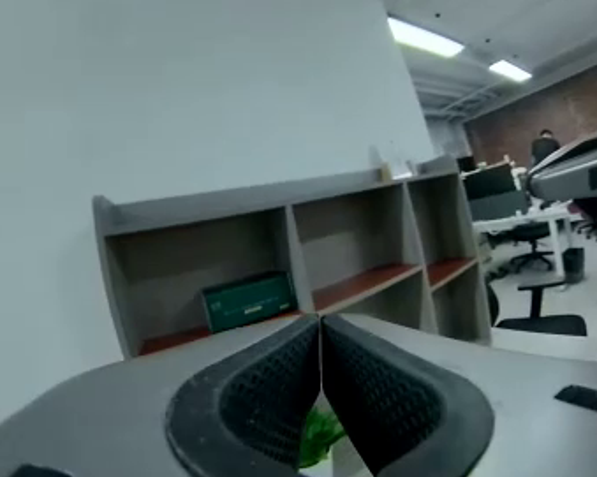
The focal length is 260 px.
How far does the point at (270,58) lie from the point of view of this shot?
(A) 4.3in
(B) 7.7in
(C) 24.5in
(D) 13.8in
C

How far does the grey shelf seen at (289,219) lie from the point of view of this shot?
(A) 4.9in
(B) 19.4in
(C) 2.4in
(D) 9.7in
B

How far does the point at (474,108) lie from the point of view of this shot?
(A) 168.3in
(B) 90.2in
A

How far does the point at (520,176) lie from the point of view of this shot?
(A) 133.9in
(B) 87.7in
B

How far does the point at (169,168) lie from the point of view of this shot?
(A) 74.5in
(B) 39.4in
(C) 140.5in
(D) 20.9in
D

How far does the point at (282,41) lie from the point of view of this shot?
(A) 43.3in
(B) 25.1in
B

